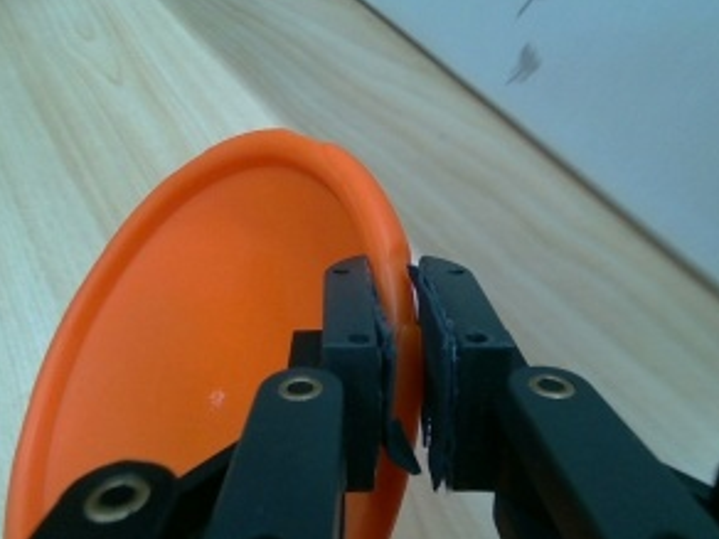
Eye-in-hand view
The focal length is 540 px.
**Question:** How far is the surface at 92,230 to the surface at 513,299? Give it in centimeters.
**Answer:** Just about 17.3 cm.

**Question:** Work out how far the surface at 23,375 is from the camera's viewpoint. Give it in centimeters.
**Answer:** Roughly 18.9 cm from the viewpoint.

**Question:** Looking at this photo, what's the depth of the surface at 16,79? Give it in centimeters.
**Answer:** The camera is 28.0 cm from the surface at 16,79.

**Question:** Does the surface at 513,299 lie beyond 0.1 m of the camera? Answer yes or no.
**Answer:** Yes.

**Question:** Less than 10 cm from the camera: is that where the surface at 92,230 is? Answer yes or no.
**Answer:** No.

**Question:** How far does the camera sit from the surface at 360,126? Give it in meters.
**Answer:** Looks like 0.252 m.

